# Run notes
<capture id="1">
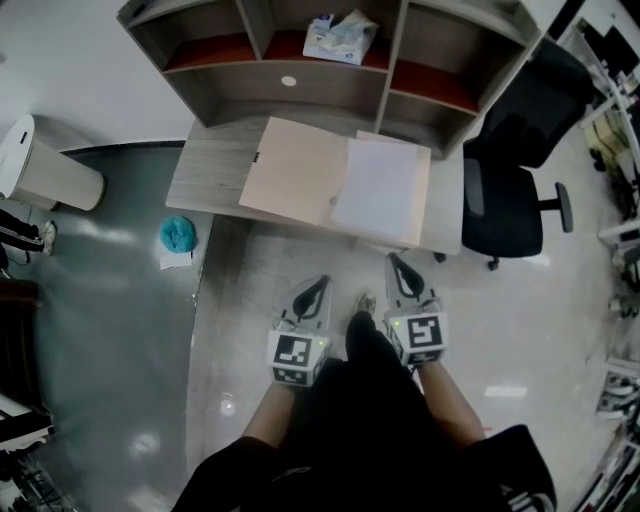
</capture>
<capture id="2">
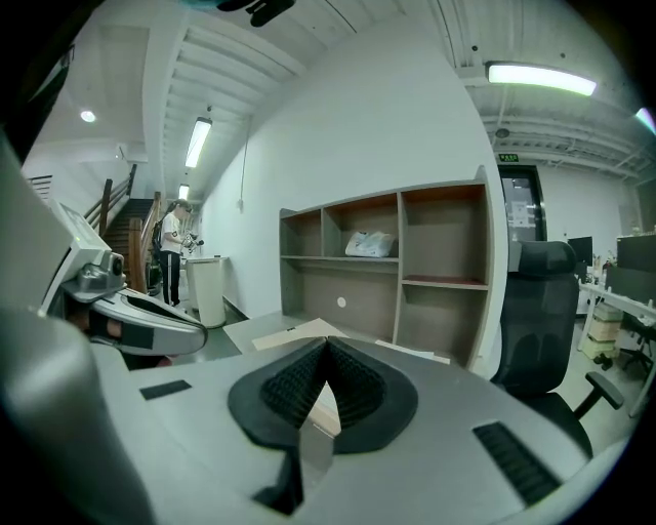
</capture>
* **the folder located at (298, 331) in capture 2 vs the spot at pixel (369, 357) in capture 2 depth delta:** 19.5 inches
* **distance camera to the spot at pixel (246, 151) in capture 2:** 59.1 inches
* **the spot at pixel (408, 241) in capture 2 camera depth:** 19.9 inches
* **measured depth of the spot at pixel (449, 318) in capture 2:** 17.7 inches
